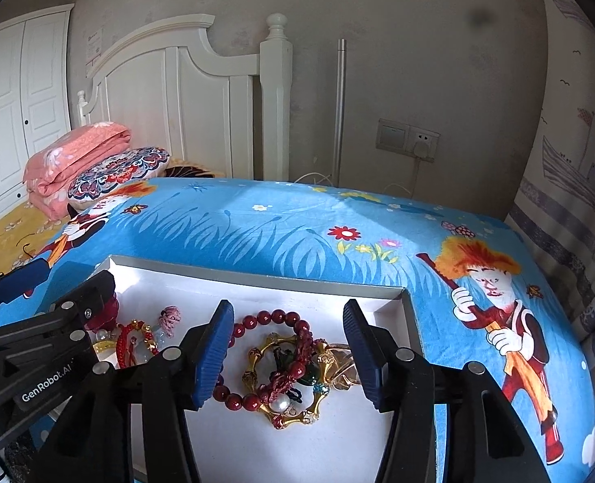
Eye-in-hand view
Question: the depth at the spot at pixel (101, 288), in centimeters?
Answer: 11.2 centimeters

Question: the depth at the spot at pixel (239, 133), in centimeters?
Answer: 75.0 centimeters

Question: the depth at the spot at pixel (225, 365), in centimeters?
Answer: 16.1 centimeters

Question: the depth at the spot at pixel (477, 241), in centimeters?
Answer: 31.6 centimeters

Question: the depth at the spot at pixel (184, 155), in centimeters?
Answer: 88.4 centimeters

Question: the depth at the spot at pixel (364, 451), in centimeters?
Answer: 11.1 centimeters

